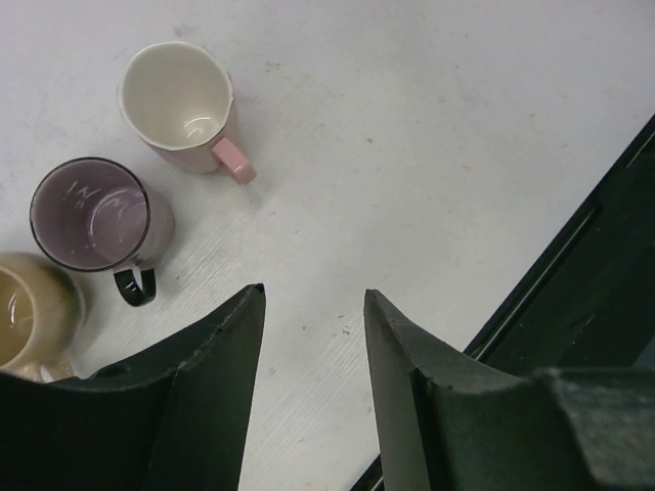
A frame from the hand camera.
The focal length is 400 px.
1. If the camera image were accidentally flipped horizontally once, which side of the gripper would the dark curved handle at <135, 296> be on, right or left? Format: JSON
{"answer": "right"}
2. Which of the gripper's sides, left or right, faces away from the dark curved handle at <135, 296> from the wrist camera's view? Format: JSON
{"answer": "right"}
